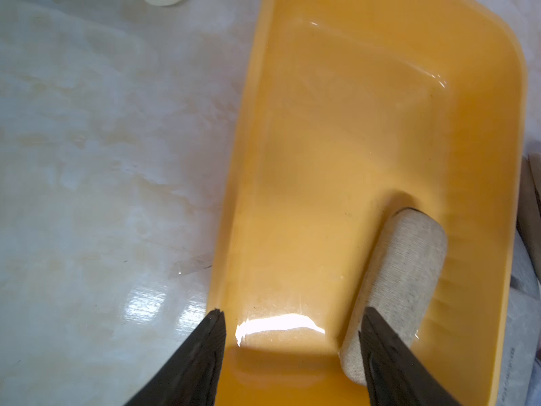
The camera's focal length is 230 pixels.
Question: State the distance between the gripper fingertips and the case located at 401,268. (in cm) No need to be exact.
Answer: Approx. 15 cm.

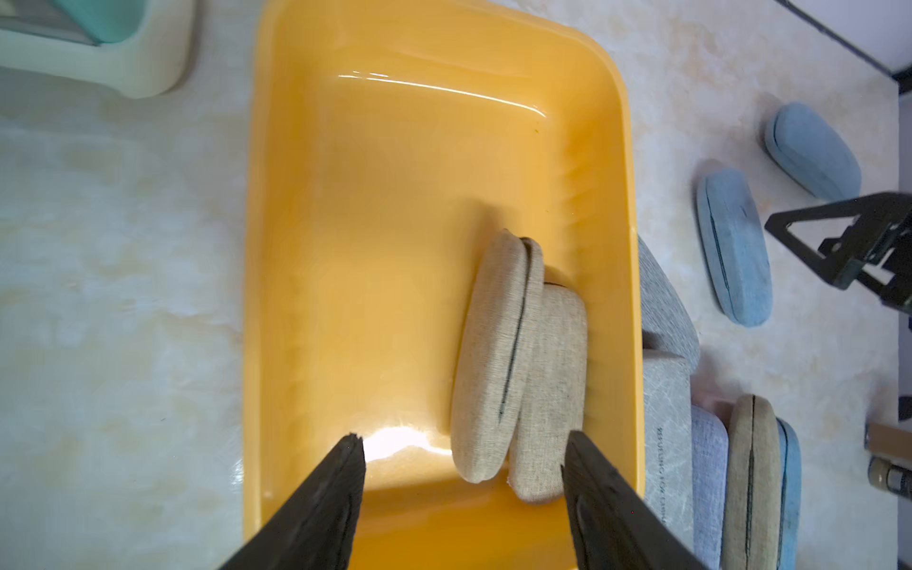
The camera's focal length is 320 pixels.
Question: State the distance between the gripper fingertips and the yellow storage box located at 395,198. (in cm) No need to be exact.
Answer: Approx. 19 cm.

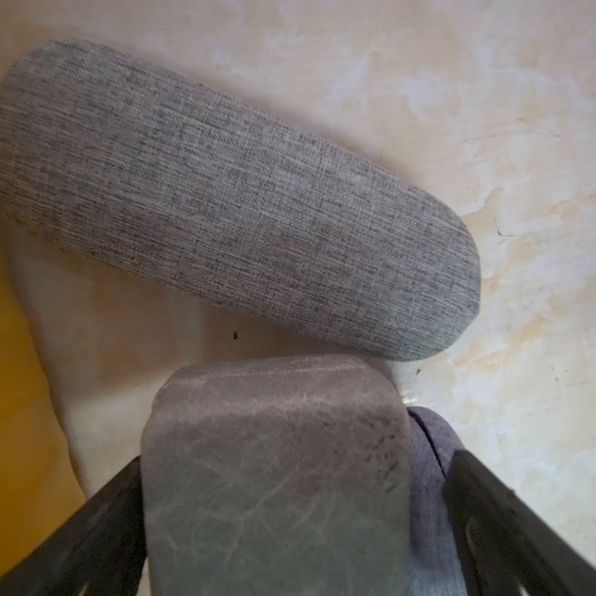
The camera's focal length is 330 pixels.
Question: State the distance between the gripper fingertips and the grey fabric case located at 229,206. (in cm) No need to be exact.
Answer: Approx. 7 cm.

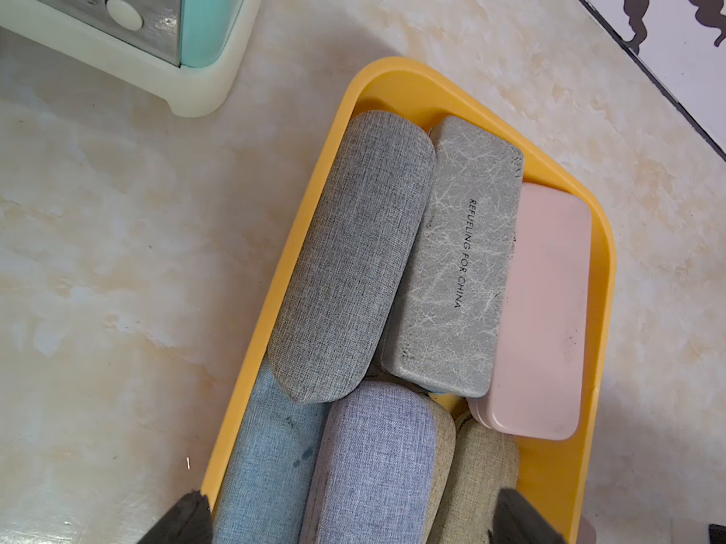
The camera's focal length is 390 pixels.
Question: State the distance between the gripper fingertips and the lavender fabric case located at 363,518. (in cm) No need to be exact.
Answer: Approx. 11 cm.

